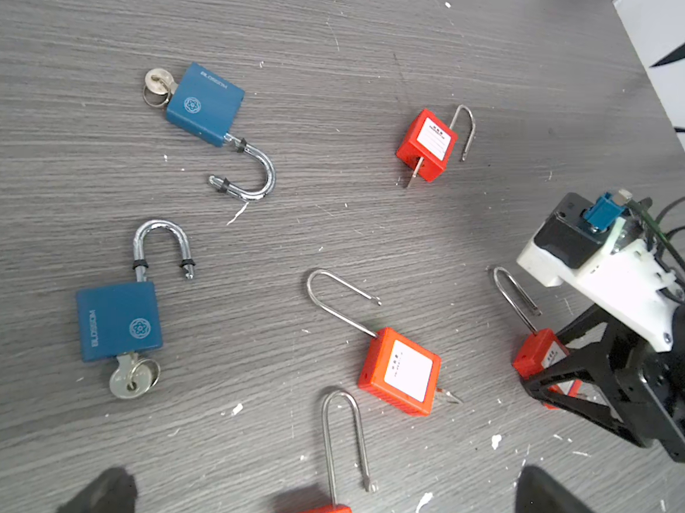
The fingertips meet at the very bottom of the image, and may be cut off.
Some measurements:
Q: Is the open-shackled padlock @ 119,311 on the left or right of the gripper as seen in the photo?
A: Left
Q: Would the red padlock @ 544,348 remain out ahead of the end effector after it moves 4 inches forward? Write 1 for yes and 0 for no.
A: 1
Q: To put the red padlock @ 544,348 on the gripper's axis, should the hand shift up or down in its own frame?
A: Down
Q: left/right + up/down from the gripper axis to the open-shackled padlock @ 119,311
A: 4.0 inches left, then 0.9 inches down
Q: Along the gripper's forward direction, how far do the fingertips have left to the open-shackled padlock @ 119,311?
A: 4.4 inches
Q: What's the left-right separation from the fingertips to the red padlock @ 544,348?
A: 7.1 inches right
